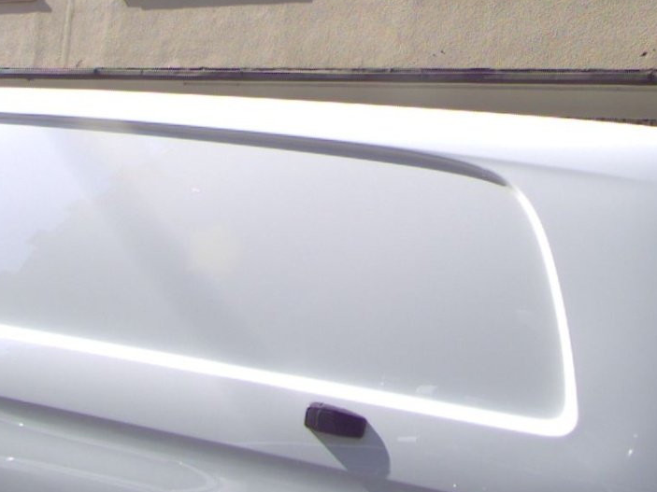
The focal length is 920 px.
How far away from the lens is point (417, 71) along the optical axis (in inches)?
337

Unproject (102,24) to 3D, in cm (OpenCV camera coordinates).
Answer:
(-262, -246, 1068)

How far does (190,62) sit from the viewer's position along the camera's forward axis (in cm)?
995

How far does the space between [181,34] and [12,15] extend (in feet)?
9.22

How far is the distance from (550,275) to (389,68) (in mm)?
7236

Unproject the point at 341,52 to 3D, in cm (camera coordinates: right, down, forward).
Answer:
(12, -181, 899)

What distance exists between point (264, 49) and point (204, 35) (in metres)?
0.82

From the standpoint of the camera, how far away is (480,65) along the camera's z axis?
8246 mm

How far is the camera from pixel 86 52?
10790 millimetres

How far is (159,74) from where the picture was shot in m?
8.58

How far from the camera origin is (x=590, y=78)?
21.5 ft

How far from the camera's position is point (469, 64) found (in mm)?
8302

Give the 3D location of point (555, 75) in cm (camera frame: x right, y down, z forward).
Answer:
(165, -120, 673)

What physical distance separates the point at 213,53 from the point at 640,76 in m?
4.88

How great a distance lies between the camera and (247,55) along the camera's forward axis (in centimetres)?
960

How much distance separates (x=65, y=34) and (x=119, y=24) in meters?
0.83

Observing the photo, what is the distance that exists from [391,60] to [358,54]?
1.25ft

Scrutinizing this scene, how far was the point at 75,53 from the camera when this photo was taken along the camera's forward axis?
10.9m
